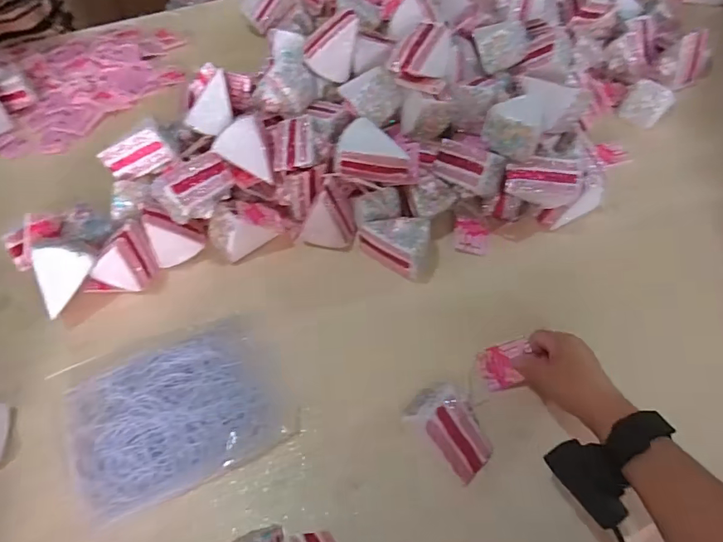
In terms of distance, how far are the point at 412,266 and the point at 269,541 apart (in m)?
0.34

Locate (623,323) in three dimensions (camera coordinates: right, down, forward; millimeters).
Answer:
(339, 68, 615)

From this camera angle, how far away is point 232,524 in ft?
1.52

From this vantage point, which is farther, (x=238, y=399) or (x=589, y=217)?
(x=589, y=217)

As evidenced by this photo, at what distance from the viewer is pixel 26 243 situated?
1.871ft

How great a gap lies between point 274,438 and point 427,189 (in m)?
0.35

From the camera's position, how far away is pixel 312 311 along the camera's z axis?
0.61 meters

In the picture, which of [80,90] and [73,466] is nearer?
[73,466]

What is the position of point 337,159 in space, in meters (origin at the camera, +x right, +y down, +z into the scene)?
(-0.029, -0.138, 0.589)

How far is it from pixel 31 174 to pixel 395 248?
21.82 inches

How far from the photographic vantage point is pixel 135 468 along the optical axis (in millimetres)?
473

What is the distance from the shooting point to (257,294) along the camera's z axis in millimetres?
623

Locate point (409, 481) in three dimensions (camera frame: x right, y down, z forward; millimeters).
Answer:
(49, 216, 488)

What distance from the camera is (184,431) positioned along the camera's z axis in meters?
0.49

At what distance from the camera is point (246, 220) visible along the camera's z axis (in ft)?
1.97

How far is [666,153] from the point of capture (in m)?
0.75

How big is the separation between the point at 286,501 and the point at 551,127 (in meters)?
0.58

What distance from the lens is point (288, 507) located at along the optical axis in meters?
0.47

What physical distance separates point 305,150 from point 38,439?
0.44 metres

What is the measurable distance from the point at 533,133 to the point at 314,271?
0.32 m

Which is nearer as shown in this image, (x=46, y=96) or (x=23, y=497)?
(x=23, y=497)

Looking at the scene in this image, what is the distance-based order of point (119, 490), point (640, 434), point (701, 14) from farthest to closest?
point (701, 14)
point (119, 490)
point (640, 434)

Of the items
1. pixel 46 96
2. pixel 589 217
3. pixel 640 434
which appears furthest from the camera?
pixel 46 96
